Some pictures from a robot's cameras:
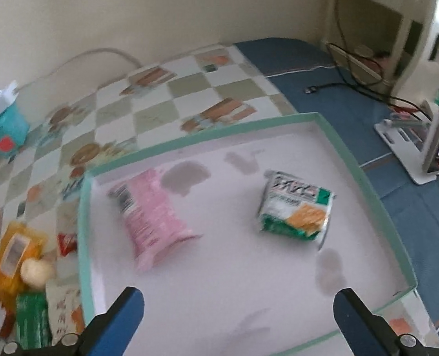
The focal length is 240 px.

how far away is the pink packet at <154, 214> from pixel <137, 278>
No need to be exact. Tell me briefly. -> The distance is about 7 centimetres.
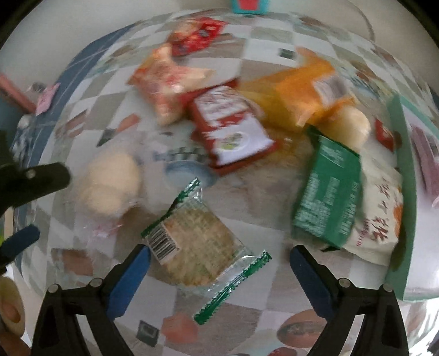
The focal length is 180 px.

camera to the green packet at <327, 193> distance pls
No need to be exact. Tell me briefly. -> Close to 10 centimetres.
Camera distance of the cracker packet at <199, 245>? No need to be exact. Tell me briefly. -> It's roughly 10 centimetres from the lens.
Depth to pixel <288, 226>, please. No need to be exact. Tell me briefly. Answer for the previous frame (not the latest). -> Looks like 20 centimetres.
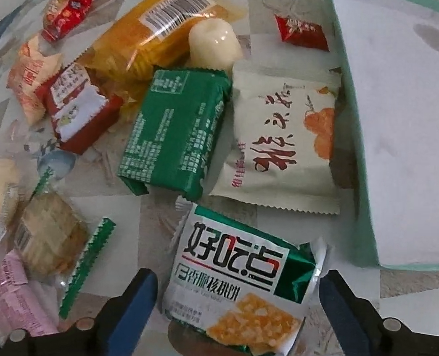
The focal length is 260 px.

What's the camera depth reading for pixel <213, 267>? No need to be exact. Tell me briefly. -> Estimated at 10 centimetres.
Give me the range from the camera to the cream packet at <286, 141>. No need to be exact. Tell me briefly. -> It's about 12 centimetres away.
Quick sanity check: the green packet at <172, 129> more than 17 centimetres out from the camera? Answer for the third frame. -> No.
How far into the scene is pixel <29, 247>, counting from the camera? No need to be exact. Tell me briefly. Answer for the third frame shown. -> 13 centimetres or so.
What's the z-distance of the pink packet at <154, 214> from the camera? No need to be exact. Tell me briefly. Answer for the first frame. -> Around 20 centimetres.
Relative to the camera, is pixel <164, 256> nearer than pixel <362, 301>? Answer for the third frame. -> No.
